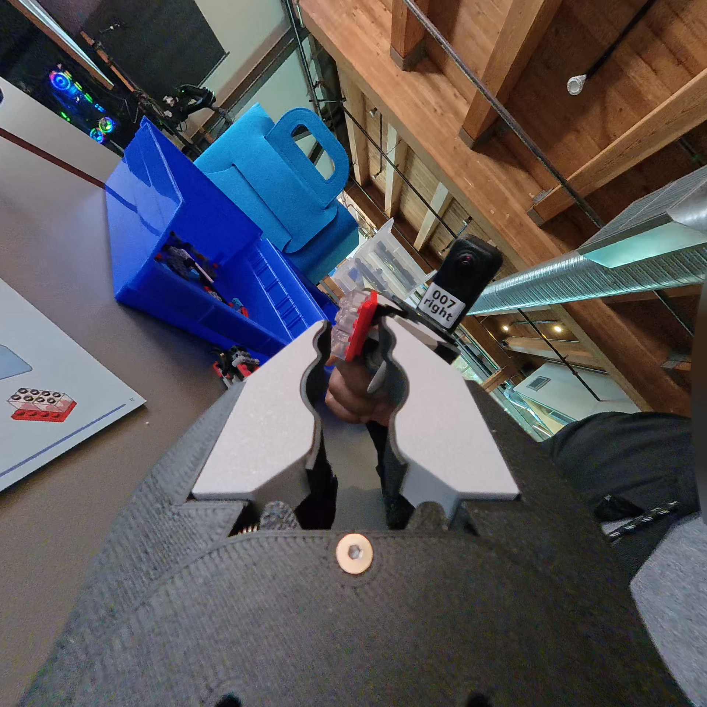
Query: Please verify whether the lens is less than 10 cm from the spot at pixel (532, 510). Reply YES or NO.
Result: YES.
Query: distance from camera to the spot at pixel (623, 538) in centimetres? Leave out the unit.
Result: 22.5
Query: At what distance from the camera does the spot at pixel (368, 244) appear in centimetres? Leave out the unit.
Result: 176.7
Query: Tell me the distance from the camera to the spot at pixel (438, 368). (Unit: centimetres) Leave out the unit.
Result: 10.0
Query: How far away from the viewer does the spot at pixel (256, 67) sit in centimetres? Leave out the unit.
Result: 419.6
